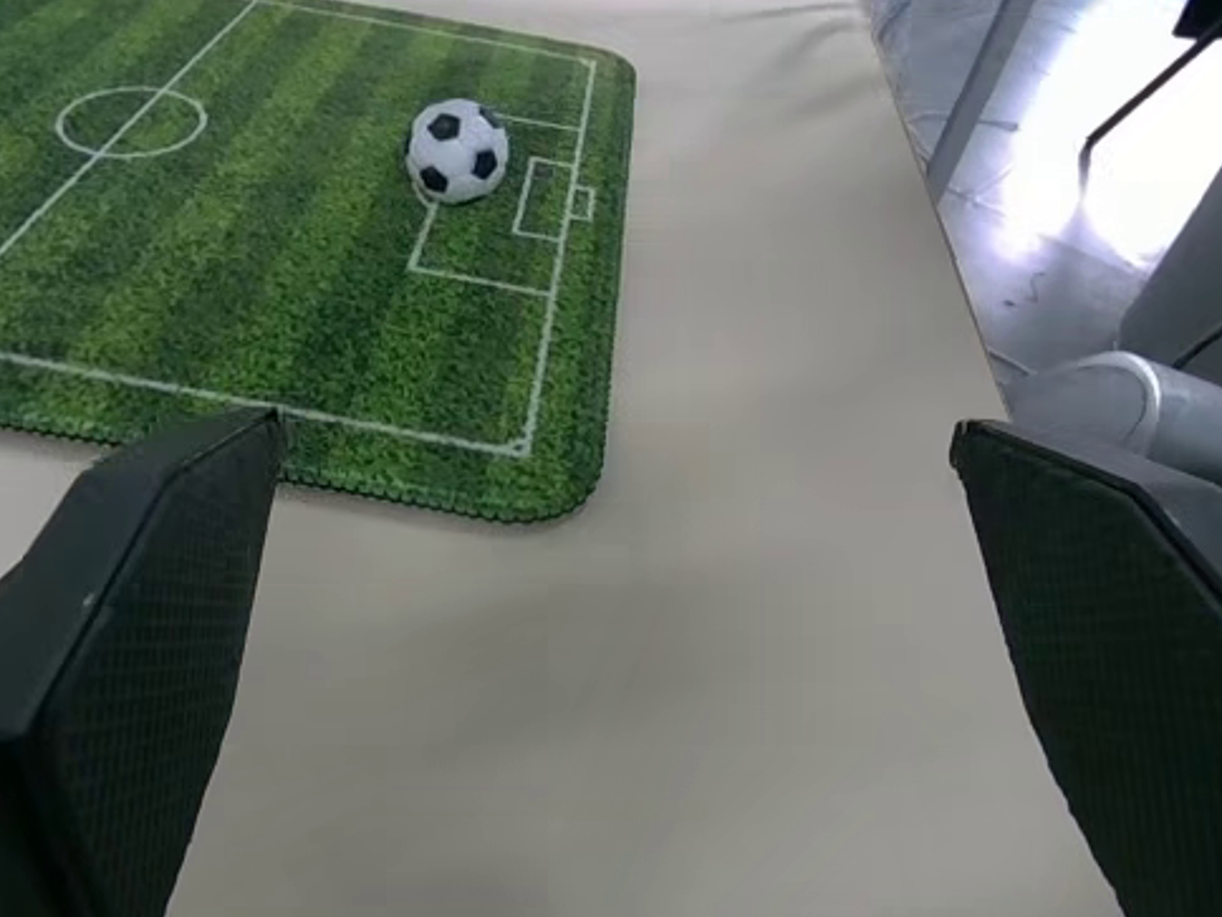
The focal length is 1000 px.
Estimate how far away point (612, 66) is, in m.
0.295
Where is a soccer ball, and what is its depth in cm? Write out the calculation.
Position in the image: (455, 140)
Edges: (458, 99), (458, 203)
Size in the image = 203 − 99 = 104 px
Real size ≈ 2.2 cm
Depth = focal length × real size ÷ size in the image = 1000 × 2.2 ÷ 104 = 21.2 cm
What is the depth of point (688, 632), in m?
0.144
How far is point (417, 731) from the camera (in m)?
0.126
